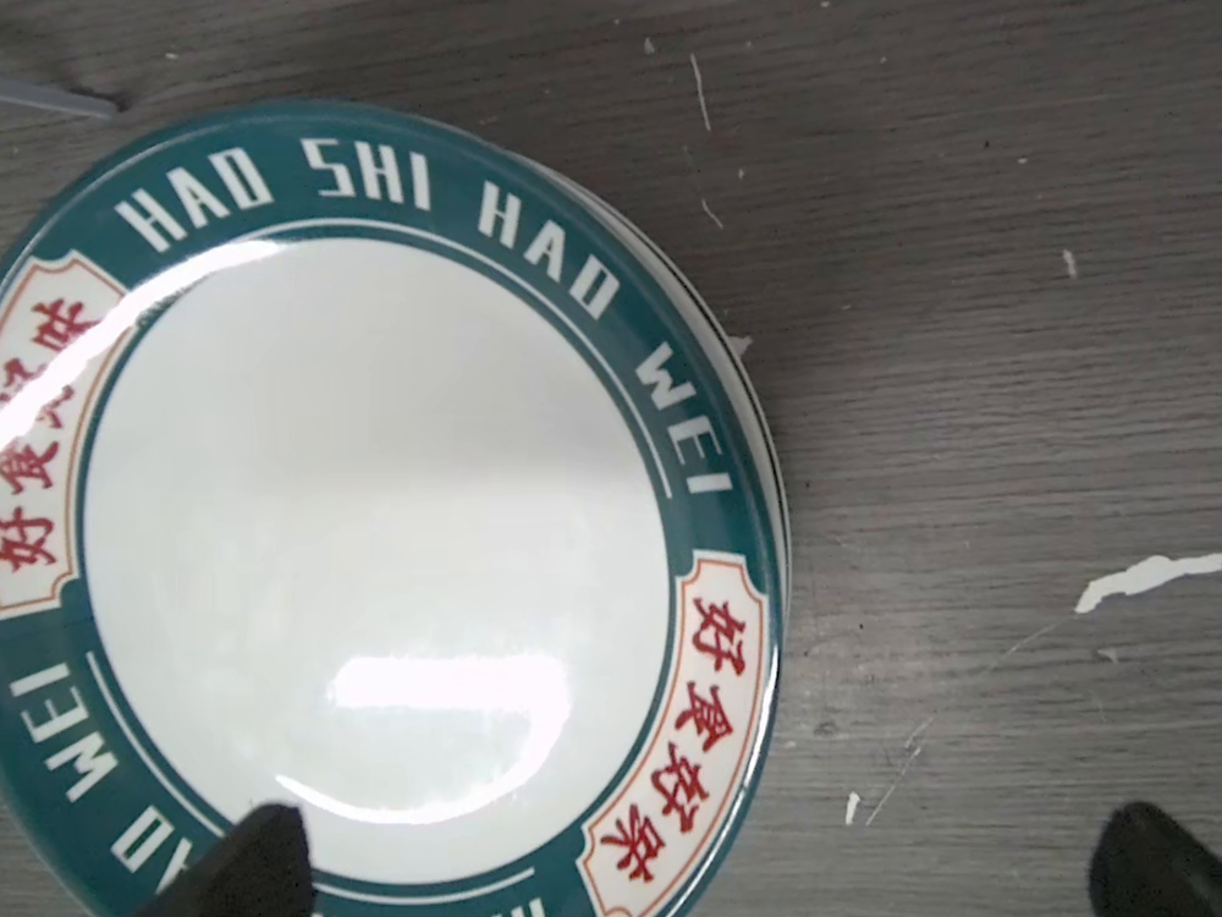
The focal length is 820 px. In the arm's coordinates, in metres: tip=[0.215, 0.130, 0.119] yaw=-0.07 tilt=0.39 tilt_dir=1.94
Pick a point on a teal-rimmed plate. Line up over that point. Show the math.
Teal-rimmed plate: pixel (358, 553)
Spot straight below the gripper: (776, 637)
Error right in the image ≈ -0.091 m
Error up in the image ≈ 0.007 m
Image right, in the arm's axes = (cos(yaw), sin(yaw)) = (cos(-0.07), sin(-0.07)) = (0.998, -0.070)
Image up, in the arm's axes = (-sin(yaw), cos(yaw)) = (0.070, 0.998)
Move = error right · image right + error up · image up = -0.091 · (0.998, -0.070) + 0.007 · (0.070, 0.998) = (-0.090, 0.013) m
Target = tip + move = (0.215, 0.130) + (-0.090, 0.013) = (0.125, 0.143) m
Distance to move = √((-0.090)² + 0.013²) = 0.091 m
Lined up already (within 0.02 m)? 0.091 ≥ 0.02, so no
